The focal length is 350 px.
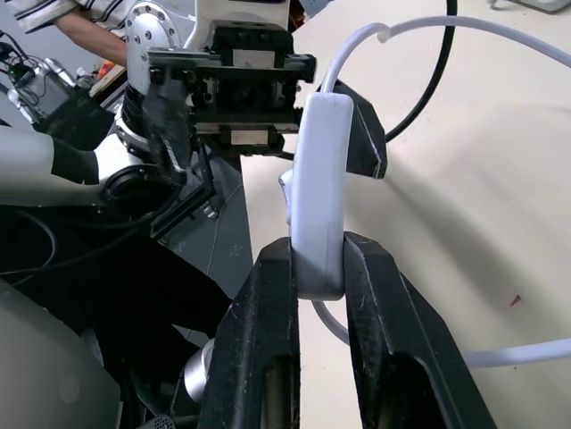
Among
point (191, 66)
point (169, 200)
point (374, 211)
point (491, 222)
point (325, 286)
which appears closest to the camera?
point (325, 286)

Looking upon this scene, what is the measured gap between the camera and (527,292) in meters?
0.19

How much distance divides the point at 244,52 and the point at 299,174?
0.09 metres

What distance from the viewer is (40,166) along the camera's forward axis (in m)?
0.30

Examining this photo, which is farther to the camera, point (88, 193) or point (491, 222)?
point (88, 193)

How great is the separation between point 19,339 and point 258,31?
0.940 feet

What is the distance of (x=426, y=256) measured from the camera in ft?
0.77

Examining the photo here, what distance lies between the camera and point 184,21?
0.754ft

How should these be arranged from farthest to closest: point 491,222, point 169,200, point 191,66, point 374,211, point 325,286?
1. point 169,200
2. point 374,211
3. point 491,222
4. point 191,66
5. point 325,286

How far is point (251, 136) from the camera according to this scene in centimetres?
18.0

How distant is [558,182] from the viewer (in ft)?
0.70

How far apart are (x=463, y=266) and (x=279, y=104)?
5.90 inches

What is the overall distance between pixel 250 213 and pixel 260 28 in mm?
240

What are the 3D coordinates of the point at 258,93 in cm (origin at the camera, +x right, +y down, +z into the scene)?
(-1.1, -5.8, 17.0)

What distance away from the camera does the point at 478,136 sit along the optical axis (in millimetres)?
269

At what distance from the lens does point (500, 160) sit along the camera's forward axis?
0.25 m

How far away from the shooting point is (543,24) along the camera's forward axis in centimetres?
30.7

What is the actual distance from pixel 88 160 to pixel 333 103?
1.006 ft

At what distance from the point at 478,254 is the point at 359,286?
0.18 metres

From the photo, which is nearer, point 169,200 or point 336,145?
point 336,145

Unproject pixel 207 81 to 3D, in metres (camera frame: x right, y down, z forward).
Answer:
(-0.034, -0.062, 0.163)

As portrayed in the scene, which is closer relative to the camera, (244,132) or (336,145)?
(336,145)

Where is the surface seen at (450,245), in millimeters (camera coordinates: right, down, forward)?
(112, 21, 231)
